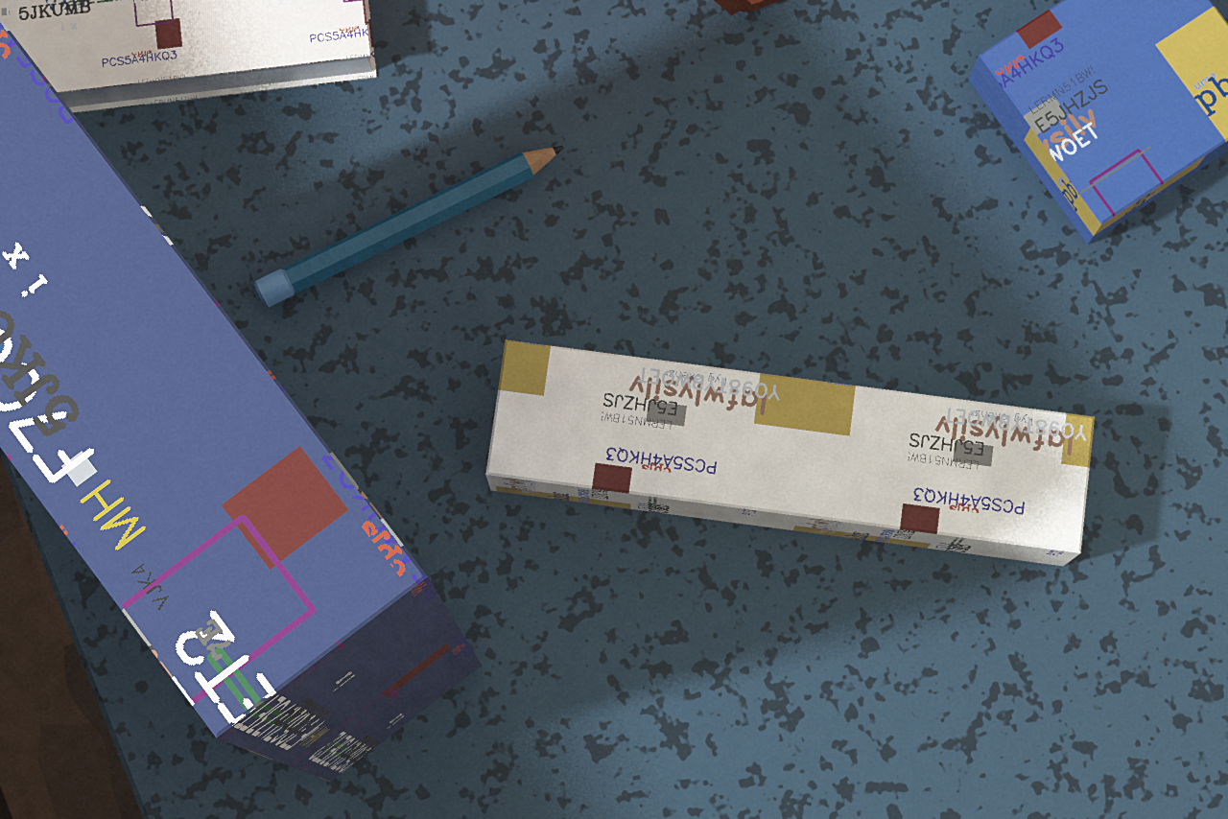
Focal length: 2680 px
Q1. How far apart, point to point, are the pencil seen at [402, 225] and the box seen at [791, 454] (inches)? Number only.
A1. 6.1

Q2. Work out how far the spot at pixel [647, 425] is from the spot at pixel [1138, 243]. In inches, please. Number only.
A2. 7.3

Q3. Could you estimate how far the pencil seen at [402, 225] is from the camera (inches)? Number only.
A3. 35.6

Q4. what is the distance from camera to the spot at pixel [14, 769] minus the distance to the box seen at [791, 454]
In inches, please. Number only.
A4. 31.2

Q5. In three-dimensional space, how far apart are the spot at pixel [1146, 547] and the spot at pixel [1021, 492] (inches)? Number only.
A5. 2.4

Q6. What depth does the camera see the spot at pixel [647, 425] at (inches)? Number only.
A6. 34.0

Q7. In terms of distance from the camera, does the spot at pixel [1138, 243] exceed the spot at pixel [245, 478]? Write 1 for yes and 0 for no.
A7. 1

